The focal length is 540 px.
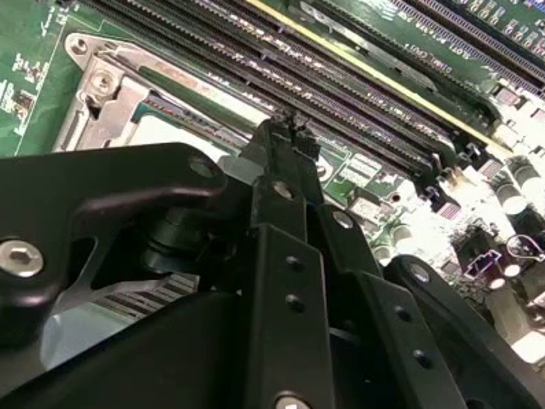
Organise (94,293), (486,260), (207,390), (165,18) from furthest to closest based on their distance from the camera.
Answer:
1. (486,260)
2. (165,18)
3. (94,293)
4. (207,390)

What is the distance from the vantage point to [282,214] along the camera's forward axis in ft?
0.367

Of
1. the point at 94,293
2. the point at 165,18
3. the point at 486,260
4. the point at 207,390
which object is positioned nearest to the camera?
the point at 207,390

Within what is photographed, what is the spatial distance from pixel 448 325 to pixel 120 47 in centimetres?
12.9

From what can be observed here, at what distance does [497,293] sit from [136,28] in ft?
0.583

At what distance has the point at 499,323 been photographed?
225 millimetres

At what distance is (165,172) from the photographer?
0.104 m

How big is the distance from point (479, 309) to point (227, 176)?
0.540 ft

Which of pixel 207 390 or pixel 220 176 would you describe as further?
pixel 220 176

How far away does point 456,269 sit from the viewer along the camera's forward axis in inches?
9.07

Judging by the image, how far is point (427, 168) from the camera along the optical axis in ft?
0.647

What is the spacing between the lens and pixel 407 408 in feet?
0.247

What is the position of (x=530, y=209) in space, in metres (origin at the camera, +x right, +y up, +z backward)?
(0.098, -0.002, -0.211)

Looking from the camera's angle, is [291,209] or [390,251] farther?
[390,251]

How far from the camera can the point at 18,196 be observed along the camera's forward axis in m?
0.079

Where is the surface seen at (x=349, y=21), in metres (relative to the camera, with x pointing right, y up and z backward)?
(0.023, 0.056, -0.164)

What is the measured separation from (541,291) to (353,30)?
0.130 m

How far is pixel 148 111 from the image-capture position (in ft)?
0.601

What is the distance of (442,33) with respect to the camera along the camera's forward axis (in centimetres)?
16.0

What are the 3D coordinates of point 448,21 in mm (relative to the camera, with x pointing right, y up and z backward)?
(51, 53, -158)

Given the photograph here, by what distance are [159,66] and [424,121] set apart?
90mm

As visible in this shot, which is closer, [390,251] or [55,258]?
[55,258]

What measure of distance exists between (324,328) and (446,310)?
0.040m
